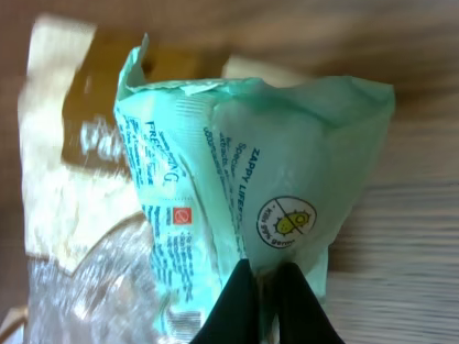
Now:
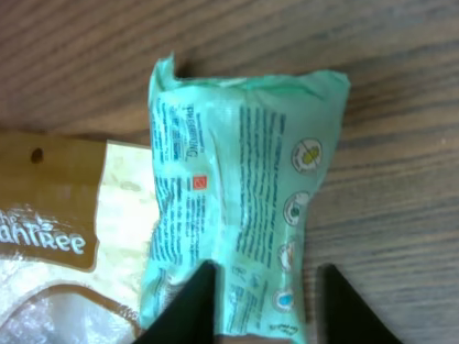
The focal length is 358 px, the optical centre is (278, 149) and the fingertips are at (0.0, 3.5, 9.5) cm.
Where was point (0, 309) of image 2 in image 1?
[96, 227]
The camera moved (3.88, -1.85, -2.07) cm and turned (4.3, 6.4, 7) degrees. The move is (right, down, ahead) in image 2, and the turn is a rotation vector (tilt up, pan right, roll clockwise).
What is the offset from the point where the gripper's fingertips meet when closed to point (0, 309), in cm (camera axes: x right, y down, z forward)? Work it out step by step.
Same point in image 1: (96, 227)
Lens distortion: small
Corrected for the turn = (96, 227) rotated by (-4.3, -6.4, -7) degrees = (51, 288)
Parallax in x = 51 - 0 = 51 px
Pixels from centre = 51 - 278 = -227 px
Depth = (focal length × move right - pixels from centre × move ahead) / parallax = (358 × 3.88 - (-227) × (-2.07)) / 51 = (1389.04 - 469.89) / 51 = 919.15 / 51 = 18.0 cm
Right of the camera ≈ -14.2 cm
Down from the camera ≈ 8.2 cm
From the fingertips = (right, down, depth) - fingertips = (-14.2, 8.2, 18.0) - (0.0, 3.5, 9.5) = (-14.2, 4.7, 8.5) cm
Between the fingers? no
